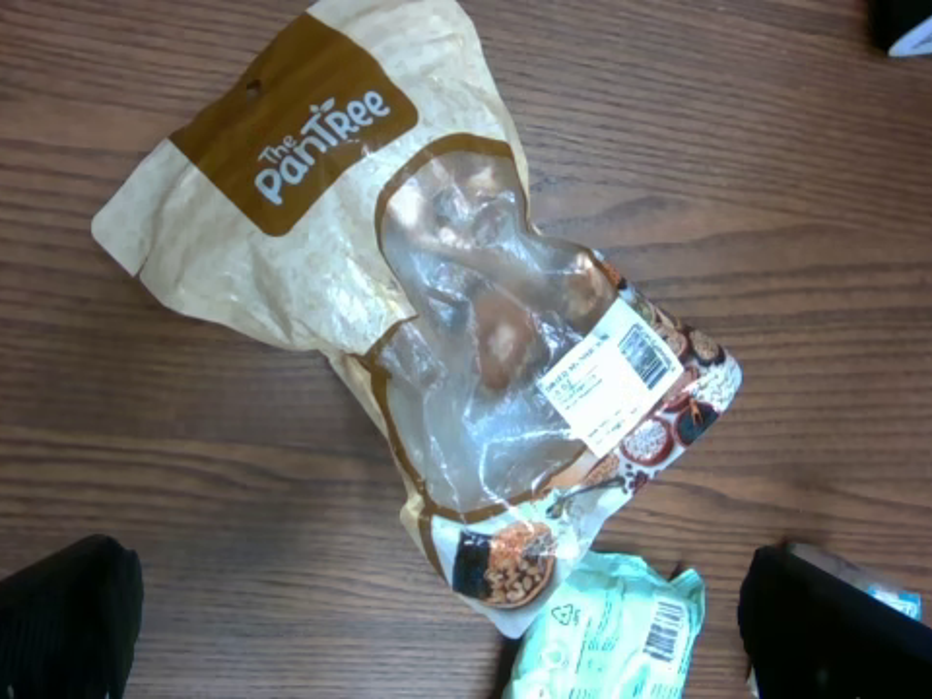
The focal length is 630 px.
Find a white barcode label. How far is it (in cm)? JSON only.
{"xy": [612, 377], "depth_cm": 23.3}
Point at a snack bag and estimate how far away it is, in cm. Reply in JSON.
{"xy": [313, 222], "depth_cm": 19.9}
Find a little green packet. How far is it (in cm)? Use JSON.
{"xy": [616, 628], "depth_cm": 25.8}
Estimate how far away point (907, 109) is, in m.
0.288
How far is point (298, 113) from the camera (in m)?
0.206
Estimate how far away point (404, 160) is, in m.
0.211
